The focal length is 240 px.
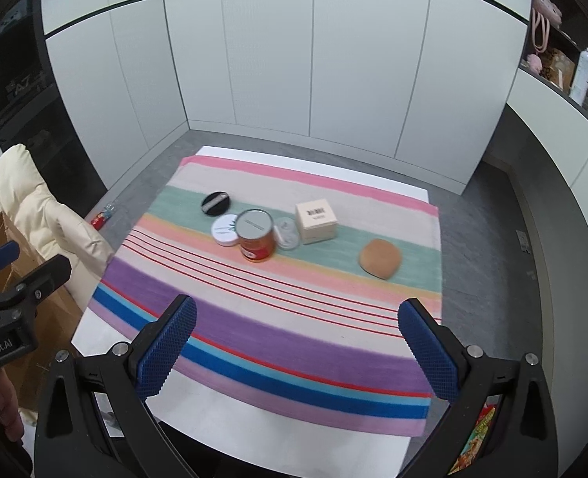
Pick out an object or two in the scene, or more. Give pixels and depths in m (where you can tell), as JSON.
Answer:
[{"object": "cream box", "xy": [316, 222], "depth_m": 0.353}, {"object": "clear round lid", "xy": [287, 233]}, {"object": "orange can", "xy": [256, 235], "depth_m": 0.323}, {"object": "striped cloth", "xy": [255, 335], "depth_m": 0.301}, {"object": "black round compact", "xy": [215, 203], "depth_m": 0.416}, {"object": "white round tin", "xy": [226, 229], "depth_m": 0.381}]

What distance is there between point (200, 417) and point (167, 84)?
162.2cm

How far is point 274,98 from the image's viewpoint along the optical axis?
1.11 m

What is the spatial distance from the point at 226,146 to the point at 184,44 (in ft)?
2.40

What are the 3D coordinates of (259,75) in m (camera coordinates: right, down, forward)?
(-0.178, -0.833, 1.027)

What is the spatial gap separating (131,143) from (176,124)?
0.39 metres

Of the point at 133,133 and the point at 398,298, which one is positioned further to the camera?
the point at 133,133

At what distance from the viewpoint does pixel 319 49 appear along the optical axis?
0.82 meters

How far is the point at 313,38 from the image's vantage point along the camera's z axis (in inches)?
30.83

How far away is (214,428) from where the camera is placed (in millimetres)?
224

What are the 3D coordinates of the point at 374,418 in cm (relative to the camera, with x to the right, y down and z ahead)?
(10.1, 22.8, 23.0)

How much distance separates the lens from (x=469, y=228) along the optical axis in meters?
0.98

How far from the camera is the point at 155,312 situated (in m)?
0.31

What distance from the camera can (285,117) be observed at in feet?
3.91

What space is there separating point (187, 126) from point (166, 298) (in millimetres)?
1551

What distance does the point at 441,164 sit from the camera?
3.372ft

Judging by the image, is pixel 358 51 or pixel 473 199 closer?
pixel 358 51

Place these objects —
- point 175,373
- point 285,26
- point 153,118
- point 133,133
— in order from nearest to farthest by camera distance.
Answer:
point 175,373, point 285,26, point 133,133, point 153,118
